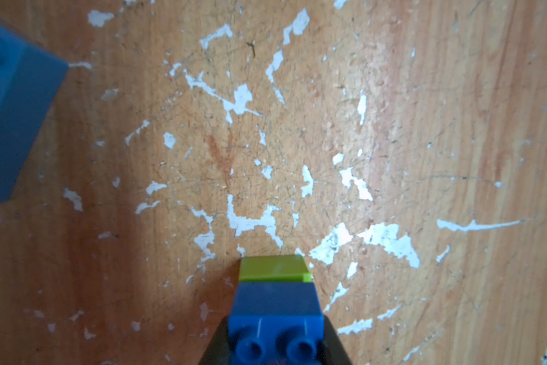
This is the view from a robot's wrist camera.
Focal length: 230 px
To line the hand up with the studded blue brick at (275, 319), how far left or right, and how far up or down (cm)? Translate 0.0 cm left and 2.2 cm up.
